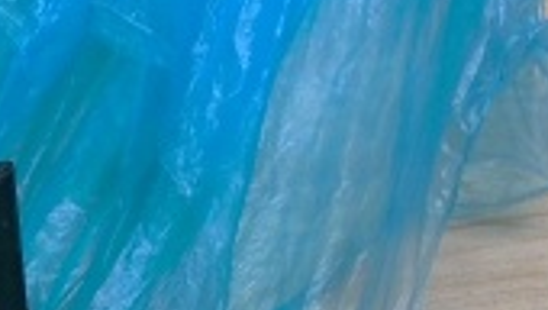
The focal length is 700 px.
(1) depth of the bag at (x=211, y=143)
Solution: roughly 14.9 centimeters
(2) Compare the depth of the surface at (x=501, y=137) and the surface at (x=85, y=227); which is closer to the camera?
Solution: the surface at (x=85, y=227)
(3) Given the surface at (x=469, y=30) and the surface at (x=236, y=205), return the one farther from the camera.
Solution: the surface at (x=469, y=30)
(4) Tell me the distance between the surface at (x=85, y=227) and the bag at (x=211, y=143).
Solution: roughly 3.2 centimeters
